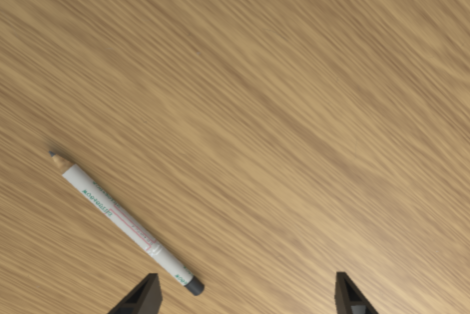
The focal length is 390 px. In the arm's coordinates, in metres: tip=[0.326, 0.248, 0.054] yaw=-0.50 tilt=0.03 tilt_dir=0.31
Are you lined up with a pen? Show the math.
Pen: pixel (128, 224)
Where the gripper would land: (254, 200)
Error right in the picture ≈ -0.073 m
Error up in the picture ≈ -0.009 m
Picture right, in the arm's axes = (cos(yaw), sin(yaw)) = (cos(-0.50), sin(-0.50)) = (0.878, -0.479)
Picture up, in the arm's axes = (-sin(yaw), cos(yaw)) = (0.479, 0.878)
Move = error right × picture right + error up × picture up = -0.073 × (0.878, -0.479) + (-0.009) × (0.479, 0.878) = (-0.068, 0.027) m
Target = tip + move = (0.326, 0.248) + (-0.068, 0.027) = (0.258, 0.275) m
Distance to move = √((-0.068)² + 0.027²) = 0.073 m
Lined up (within 0.02 m)? 0.073 ≥ 0.02, so no
